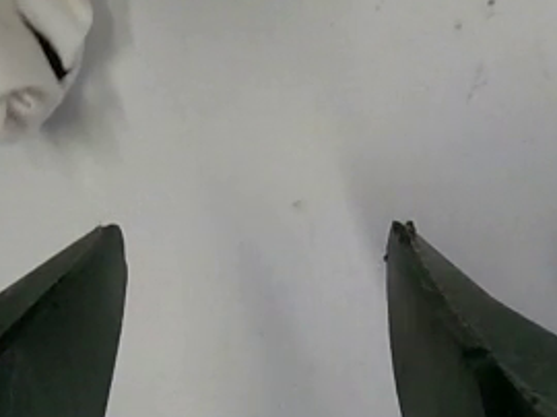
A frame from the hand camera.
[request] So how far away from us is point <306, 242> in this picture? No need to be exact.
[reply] That's 0.24 m.
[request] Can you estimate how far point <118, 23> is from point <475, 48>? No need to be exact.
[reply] Around 0.10 m.
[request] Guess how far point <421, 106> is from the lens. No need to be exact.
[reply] I'd estimate 0.22 m.
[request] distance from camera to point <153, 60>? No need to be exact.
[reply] About 0.23 m.
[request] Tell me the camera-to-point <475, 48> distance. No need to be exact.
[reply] The depth is 0.21 m.
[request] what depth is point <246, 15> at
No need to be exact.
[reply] Approximately 0.22 m.
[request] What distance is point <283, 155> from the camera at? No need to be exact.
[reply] Estimated at 0.23 m.
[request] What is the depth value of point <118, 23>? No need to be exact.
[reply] About 0.23 m.
